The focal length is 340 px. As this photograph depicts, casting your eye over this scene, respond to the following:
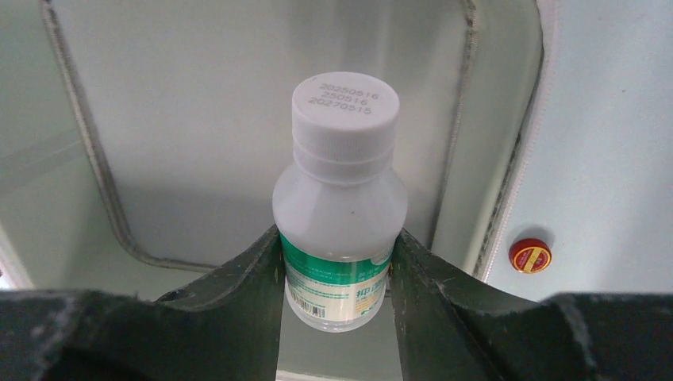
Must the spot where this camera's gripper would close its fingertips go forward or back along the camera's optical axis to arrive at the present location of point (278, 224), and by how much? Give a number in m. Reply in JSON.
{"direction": "back", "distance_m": 0.038}

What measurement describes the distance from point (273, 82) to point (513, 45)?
127 millimetres

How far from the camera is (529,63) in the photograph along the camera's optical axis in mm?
132

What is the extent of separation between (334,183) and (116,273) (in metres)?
0.221

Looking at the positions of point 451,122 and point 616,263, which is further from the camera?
point 616,263

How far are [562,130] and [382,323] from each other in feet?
0.541

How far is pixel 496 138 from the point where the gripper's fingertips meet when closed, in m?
0.086

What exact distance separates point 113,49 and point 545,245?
305mm

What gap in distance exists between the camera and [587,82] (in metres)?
0.181

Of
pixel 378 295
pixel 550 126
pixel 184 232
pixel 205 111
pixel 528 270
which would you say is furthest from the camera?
pixel 184 232

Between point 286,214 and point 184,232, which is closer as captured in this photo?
point 286,214

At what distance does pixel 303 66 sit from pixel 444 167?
10.5 cm

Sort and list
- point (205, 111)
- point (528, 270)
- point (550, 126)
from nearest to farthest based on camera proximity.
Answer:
point (550, 126), point (205, 111), point (528, 270)

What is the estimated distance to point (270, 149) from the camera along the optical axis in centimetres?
22.2

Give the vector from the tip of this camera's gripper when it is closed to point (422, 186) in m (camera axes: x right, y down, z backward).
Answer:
(0.055, -0.021, -0.072)

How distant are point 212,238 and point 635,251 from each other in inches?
11.78

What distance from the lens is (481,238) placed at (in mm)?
180

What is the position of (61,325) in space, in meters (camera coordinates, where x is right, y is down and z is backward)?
(-0.027, 0.013, -0.033)

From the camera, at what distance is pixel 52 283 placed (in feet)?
0.634

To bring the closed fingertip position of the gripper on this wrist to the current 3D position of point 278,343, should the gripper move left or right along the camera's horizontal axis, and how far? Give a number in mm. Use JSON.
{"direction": "left", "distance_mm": 22}

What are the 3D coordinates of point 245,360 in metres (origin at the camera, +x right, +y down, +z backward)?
(-0.021, 0.039, -0.078)

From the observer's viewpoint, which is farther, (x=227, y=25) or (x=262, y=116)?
(x=262, y=116)

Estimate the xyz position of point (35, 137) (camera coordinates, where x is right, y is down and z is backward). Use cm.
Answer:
(-16.3, -2.9, -18.1)

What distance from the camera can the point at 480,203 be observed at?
17.9cm

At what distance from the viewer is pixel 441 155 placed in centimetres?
21.1

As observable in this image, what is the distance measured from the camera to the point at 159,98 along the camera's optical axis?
0.216 meters

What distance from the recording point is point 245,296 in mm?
79
